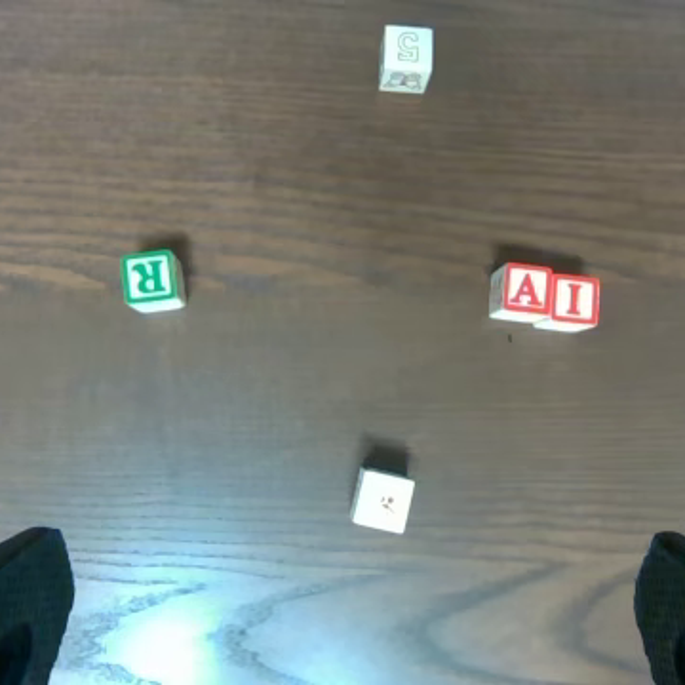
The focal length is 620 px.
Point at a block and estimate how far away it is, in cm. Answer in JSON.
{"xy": [406, 73], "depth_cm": 38.8}
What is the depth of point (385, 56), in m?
0.384
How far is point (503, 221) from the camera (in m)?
0.410
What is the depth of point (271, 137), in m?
0.404
